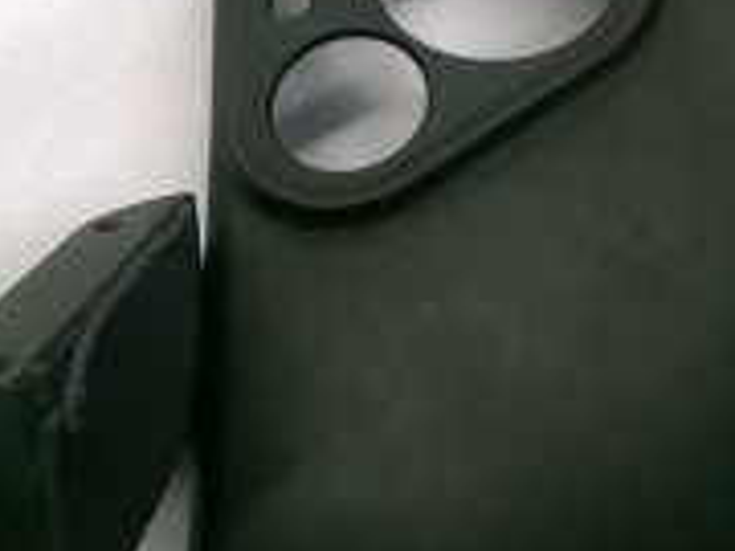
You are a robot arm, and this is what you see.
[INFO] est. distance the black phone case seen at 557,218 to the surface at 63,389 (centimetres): 4.8
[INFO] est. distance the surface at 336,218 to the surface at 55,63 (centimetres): 5.3
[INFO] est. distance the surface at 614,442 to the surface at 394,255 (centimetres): 2.8
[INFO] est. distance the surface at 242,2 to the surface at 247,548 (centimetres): 5.7
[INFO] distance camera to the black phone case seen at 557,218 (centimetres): 8.8
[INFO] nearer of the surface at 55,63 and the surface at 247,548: surface at 247,548
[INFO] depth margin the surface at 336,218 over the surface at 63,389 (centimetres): 2.3
